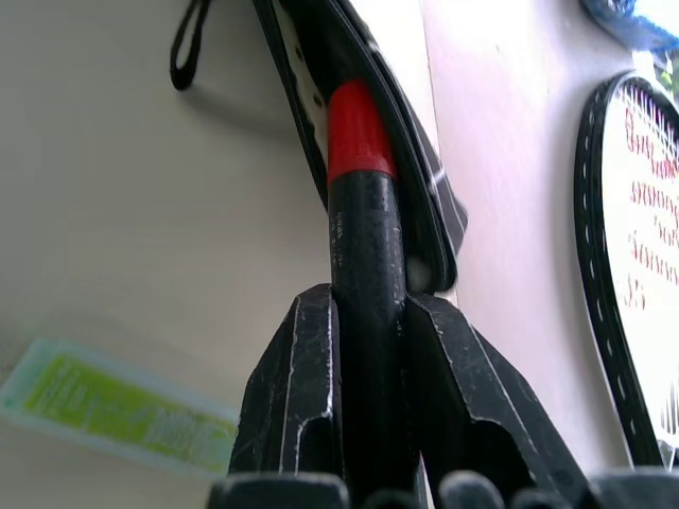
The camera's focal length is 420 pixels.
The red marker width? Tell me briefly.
I'd say 0.015 metres.
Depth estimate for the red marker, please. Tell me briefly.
About 0.106 metres from the camera.
